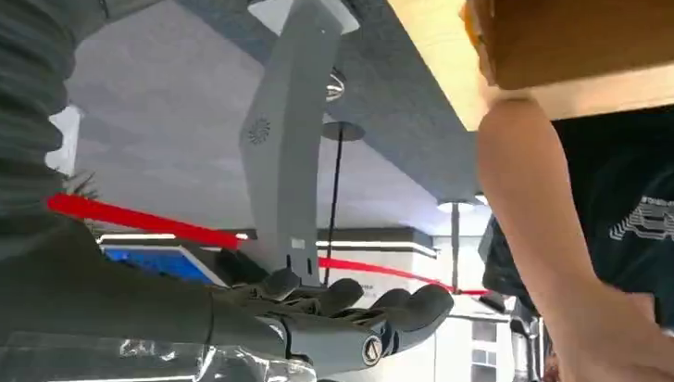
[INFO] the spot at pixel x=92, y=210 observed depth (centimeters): 124
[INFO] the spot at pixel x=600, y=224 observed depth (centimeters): 70
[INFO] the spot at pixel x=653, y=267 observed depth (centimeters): 72
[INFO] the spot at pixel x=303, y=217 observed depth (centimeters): 153
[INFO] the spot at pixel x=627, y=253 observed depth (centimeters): 71
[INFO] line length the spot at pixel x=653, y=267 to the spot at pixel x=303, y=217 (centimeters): 107
